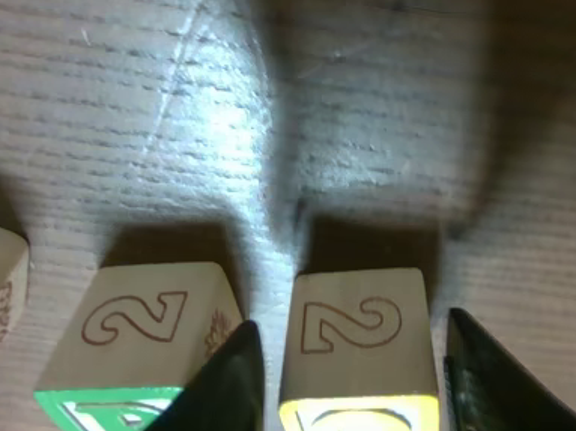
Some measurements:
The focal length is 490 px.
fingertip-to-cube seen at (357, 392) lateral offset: Right 3 mm
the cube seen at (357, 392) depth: 87 mm
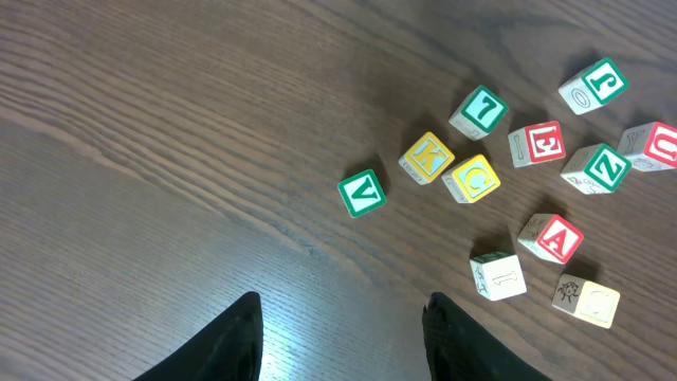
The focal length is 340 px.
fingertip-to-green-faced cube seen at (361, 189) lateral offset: Right 16 mm
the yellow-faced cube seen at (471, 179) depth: 271 mm
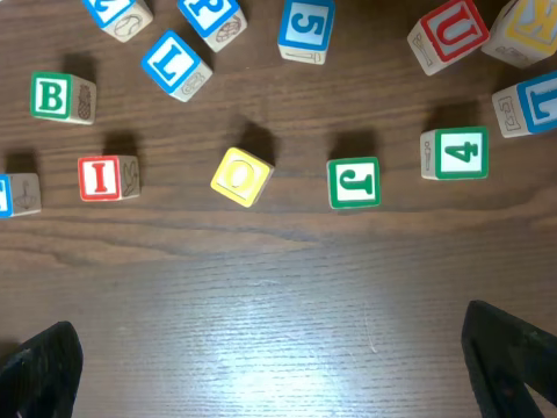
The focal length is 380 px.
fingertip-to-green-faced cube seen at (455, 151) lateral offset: Right 113 mm
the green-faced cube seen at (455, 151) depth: 219 mm
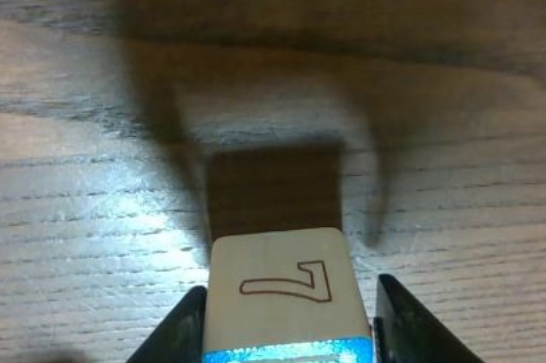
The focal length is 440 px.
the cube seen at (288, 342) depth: 75 mm
